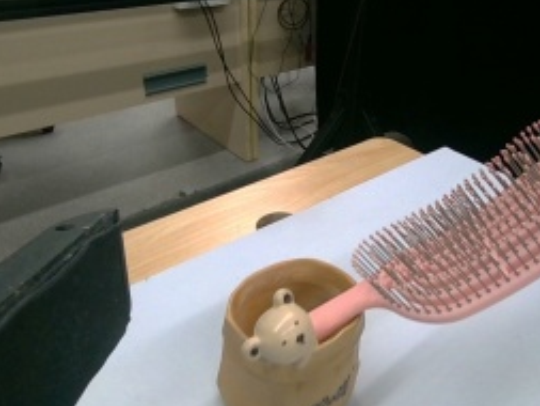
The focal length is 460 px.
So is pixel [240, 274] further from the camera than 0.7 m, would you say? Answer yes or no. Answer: No
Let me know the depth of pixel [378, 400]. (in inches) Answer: 11.3
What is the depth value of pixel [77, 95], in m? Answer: 1.328
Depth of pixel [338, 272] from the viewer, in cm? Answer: 27.3
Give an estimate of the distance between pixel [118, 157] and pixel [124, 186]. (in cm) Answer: 22.0
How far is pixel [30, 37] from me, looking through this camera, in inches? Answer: 46.7
